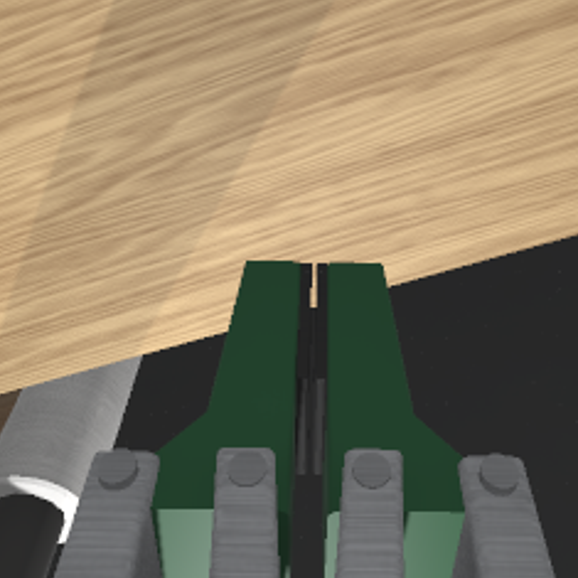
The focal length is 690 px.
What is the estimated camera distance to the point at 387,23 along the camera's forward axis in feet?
1.04

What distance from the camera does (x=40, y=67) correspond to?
1.136ft

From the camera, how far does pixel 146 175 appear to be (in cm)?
38.8

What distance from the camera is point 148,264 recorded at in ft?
1.42

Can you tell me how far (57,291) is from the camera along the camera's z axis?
452 mm

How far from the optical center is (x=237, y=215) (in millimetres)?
402

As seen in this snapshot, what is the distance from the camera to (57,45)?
0.34 meters

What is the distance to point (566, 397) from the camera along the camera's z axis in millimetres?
656
